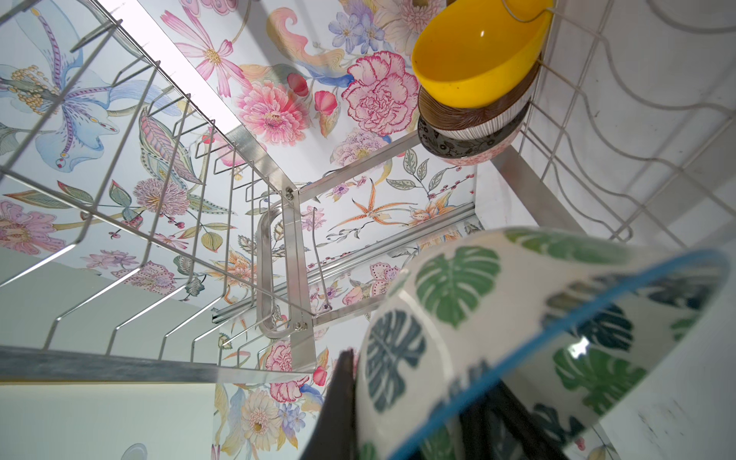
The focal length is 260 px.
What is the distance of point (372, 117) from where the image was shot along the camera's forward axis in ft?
1.559

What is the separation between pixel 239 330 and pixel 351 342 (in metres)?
0.406

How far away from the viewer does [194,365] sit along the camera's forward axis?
0.152 meters

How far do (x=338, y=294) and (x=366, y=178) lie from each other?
1.272 ft

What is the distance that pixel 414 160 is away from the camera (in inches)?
22.96

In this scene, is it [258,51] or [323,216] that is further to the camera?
[323,216]

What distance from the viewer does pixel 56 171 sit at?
0.410m

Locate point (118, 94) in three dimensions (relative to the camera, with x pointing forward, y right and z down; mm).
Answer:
(356, -335, -164)

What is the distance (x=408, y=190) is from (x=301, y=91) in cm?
35.3

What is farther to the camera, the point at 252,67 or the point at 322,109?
the point at 322,109

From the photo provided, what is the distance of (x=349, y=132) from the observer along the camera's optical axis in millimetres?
487

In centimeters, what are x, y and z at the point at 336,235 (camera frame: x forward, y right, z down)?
(73.5, -6.6, 3.9)

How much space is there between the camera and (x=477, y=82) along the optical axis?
8.04 inches

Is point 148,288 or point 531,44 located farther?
point 148,288

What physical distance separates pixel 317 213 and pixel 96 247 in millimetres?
475

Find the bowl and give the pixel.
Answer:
[457, 318]

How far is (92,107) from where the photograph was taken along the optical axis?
0.359 metres

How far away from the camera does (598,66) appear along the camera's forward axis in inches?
8.35
